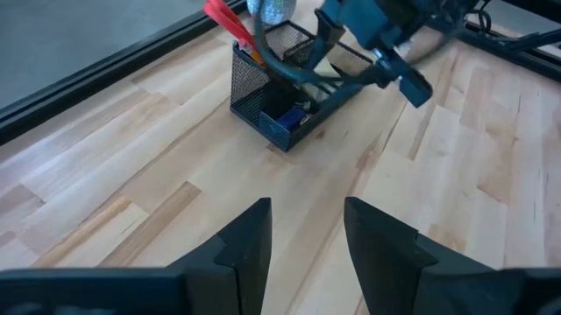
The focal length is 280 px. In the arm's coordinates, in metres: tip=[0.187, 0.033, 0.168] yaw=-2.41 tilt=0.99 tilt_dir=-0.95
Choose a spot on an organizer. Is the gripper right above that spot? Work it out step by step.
Organizer: at (266, 95)
Spot straight below the gripper: (264, 299)
Offset right in the picture ≈ -0.008 m
Offset up in the picture ≈ 0.247 m
Picture right, in the arm's axes = (cos(yaw), sin(yaw)) = (cos(-2.41), sin(-2.41)) = (-0.744, -0.668)
Picture up, in the arm's axes = (-sin(yaw), cos(yaw)) = (0.668, -0.744)
Move = offset right × picture right + offset up × picture up = -0.008 × (-0.744, -0.668) + 0.247 × (0.668, -0.744) = (0.171, -0.178) m
Target = tip + move = (0.187, 0.033) + (0.171, -0.178) = (0.358, -0.145) m
Distance to move = √(0.171² + (-0.178)²) = 0.247 m
Lined up (within 0.02 m)? 0.247 ≥ 0.02, so no
